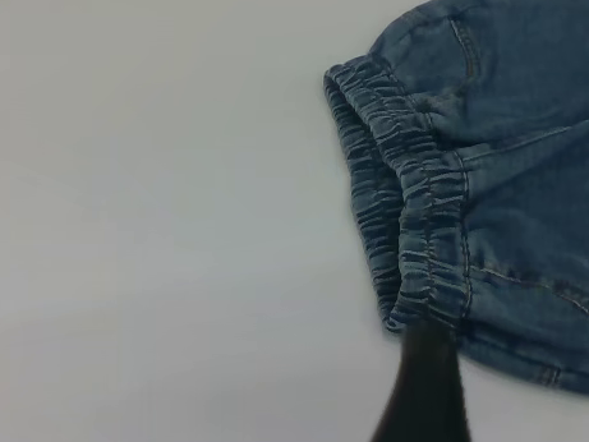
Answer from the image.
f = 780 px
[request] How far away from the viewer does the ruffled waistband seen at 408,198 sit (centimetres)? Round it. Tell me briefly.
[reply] In this image, the depth of the ruffled waistband seen at 408,198 is roughly 50 centimetres.
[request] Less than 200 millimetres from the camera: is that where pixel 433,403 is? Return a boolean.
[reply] true
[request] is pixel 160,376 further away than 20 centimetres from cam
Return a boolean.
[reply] true
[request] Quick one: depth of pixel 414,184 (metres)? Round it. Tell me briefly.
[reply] In this image, the depth of pixel 414,184 is roughly 0.51 metres.
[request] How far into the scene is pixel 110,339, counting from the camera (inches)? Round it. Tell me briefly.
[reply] The distance between the lens and pixel 110,339 is 19 inches.
